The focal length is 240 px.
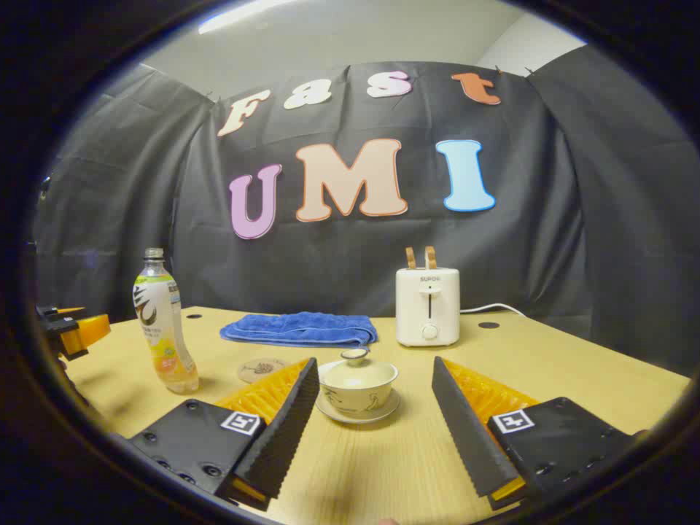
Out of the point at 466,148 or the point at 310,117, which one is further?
the point at 310,117

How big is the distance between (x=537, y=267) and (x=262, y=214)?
41.98 inches

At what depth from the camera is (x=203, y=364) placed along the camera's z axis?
0.335 m

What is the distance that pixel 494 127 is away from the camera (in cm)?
65.2

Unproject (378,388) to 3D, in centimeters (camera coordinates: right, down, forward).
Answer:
(2.5, 14.0, 19.5)

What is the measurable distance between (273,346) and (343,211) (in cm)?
54.4

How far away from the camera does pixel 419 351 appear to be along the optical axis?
423 mm

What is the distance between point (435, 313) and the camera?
43.1 centimetres

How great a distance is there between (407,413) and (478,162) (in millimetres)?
868

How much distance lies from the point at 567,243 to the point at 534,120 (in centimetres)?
62.8

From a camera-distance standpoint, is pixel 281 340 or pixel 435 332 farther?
pixel 281 340

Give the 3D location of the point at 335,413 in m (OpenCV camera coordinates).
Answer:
(-0.023, 0.190, 0.208)

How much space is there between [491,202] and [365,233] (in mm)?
465

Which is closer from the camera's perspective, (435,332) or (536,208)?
(435,332)

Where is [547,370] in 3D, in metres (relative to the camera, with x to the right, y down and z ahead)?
(0.311, 0.198, 0.232)

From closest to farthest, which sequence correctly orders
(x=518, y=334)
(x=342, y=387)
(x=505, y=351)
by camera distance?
(x=342, y=387) < (x=505, y=351) < (x=518, y=334)

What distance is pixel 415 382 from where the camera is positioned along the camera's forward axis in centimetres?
29.5

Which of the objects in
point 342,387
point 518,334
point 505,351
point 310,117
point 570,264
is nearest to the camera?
point 342,387

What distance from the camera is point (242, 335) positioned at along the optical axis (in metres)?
0.485

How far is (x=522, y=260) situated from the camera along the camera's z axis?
0.636 meters

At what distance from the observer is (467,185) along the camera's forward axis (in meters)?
0.694

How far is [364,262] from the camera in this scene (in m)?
0.800

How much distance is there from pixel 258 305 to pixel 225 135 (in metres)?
1.021
